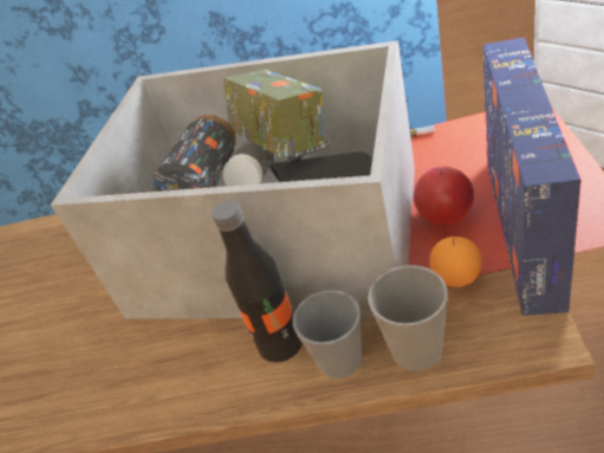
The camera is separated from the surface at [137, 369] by 806 mm.
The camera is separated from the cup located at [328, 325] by 746 mm.
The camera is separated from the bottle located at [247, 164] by 776 mm.
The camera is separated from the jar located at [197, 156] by 738 mm.
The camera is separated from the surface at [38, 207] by 1483 mm.
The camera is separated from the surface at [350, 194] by 643 mm.
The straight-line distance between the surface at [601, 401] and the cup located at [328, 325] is 857 mm.
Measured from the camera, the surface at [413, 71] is 1302 mm away.
